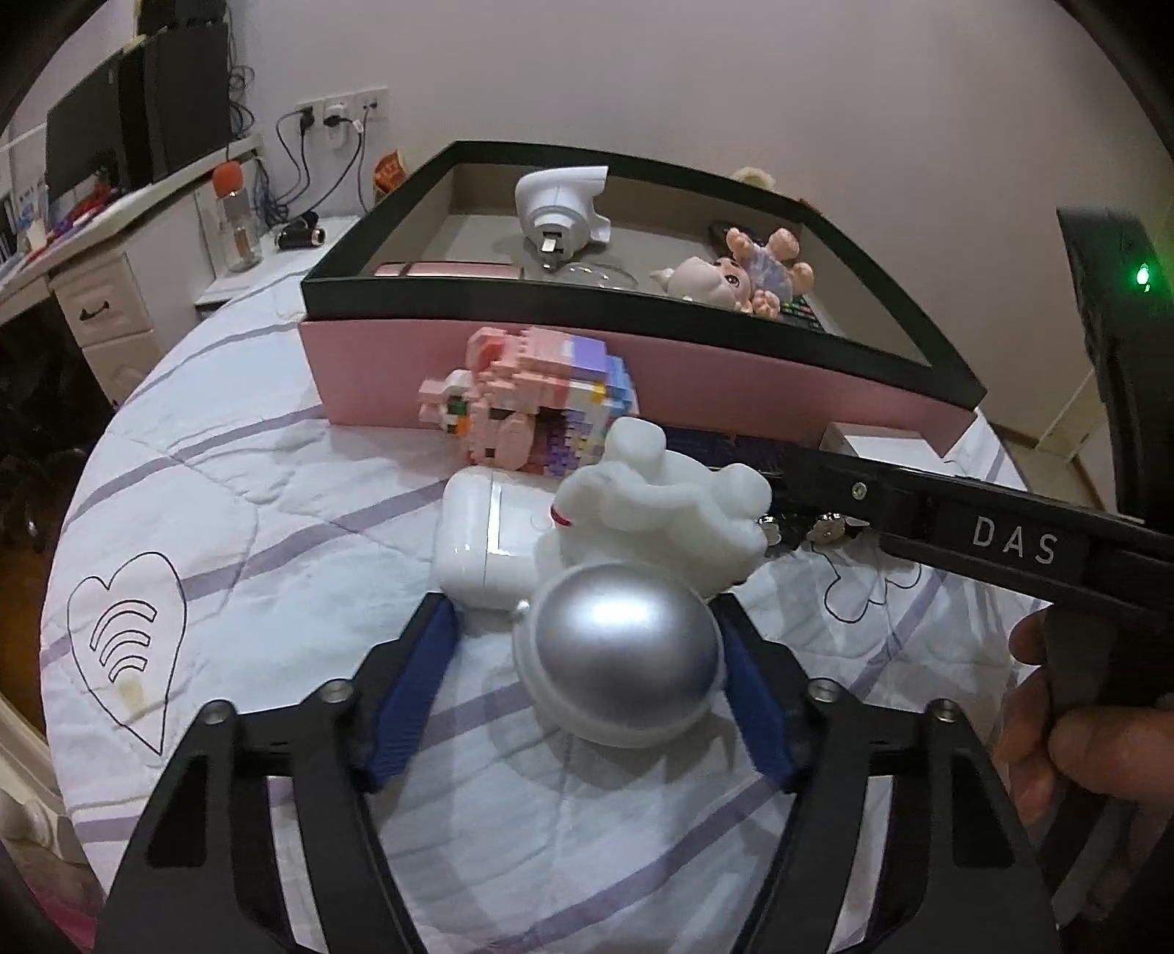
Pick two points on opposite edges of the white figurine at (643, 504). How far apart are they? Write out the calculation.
True size ≈ 4.7 cm
Edges: (555, 495), (761, 517)
Size in the image = √((761 - 555)² + (517 - 495)²) = 207 px
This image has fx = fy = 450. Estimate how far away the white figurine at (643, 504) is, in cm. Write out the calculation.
Depth = focal length × true size / size in the image = 450 × 4.7 / 207 = 10.2 cm
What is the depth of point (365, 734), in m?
0.063
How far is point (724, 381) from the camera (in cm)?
14.3
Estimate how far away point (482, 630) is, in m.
0.115
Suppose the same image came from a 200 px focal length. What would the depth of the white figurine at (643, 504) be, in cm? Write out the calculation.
Depth = focal length × true size / size in the image = 200 × 4.7 / 207 = 4.5 cm
